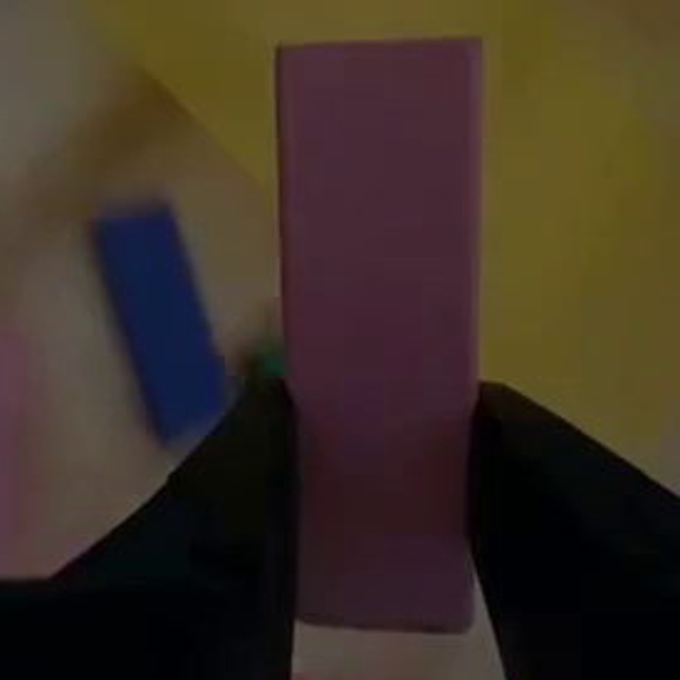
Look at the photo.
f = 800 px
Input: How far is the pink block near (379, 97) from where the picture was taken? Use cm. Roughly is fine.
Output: ~9 cm
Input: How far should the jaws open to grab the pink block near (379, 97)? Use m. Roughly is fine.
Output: ~0.02 m
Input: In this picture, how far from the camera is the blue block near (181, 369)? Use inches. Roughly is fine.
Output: ~10 in
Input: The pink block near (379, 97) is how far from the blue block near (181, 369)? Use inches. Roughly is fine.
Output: ~7 in
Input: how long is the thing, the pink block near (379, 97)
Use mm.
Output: ~71 mm
